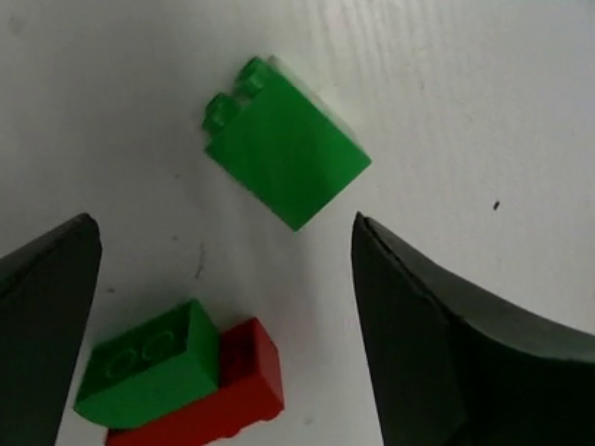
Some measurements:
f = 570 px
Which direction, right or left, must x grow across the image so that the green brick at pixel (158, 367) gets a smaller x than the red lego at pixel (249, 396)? Right
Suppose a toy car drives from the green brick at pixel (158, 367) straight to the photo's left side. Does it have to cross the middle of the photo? No
